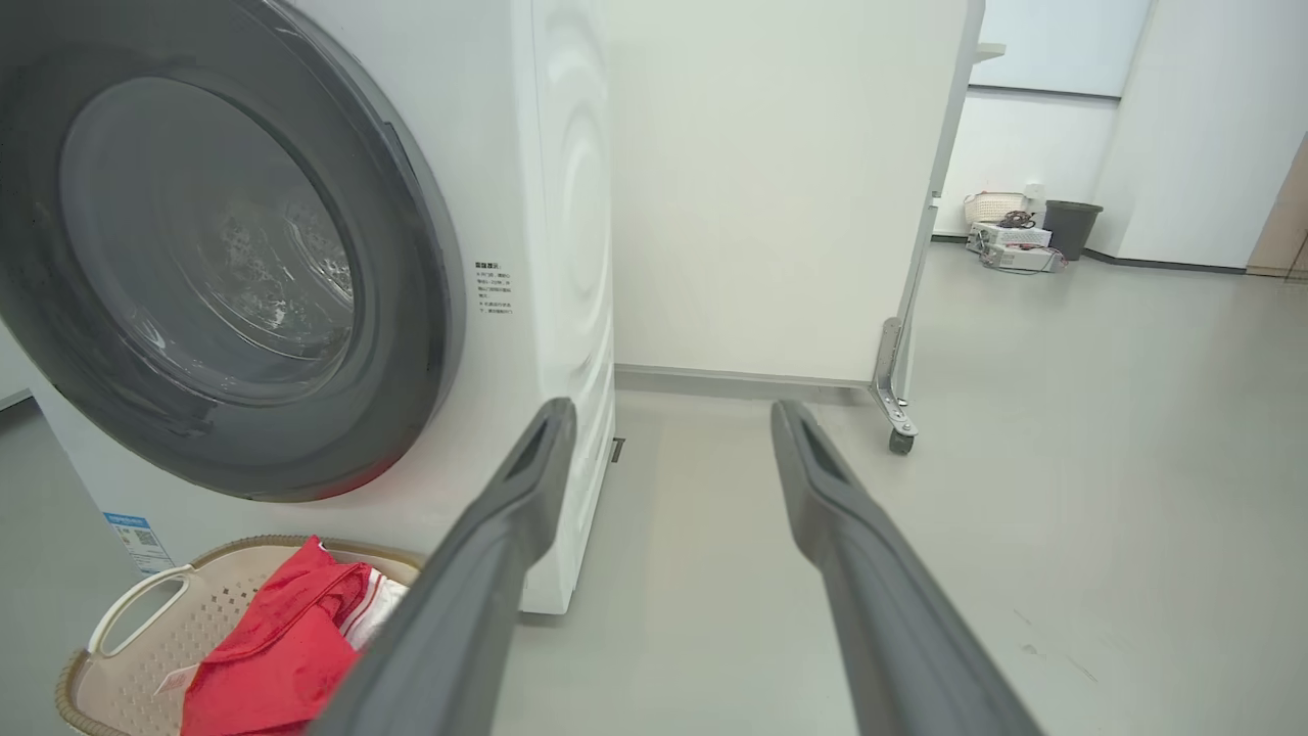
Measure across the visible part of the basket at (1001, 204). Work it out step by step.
True size ≈ 32.5 cm
Edge pixels: (965, 210), (1024, 201)
Size in the image = sqrt((1024 - 965)^2 + (210 - 201)^2) = 60 px
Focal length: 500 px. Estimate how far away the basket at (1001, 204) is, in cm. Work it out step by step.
Depth = focal length * true size / size in the image = 500 * 32.5 / 60 = 270.8 cm
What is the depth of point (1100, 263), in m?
2.775
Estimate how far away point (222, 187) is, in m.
0.414
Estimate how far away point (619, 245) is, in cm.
104.3
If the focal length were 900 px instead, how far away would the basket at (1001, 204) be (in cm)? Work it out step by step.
Depth = focal length * true size / size in the image = 900 * 32.5 / 60 = 487.5 cm
